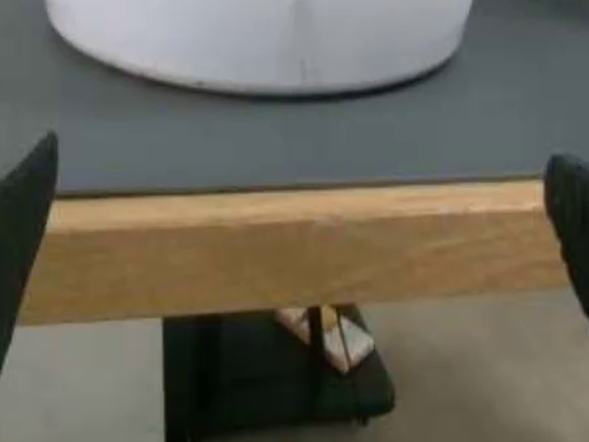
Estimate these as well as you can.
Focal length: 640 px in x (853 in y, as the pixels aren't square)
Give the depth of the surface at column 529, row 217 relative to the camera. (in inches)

8.6 inches from the camera.

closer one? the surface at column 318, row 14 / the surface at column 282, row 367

The surface at column 318, row 14.

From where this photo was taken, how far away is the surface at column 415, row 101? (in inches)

10.5 inches.

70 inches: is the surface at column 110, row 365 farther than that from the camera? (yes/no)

no

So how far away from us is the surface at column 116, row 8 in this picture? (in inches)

Its depth is about 8.8 inches.

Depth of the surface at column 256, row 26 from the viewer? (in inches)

Roughly 8.9 inches.

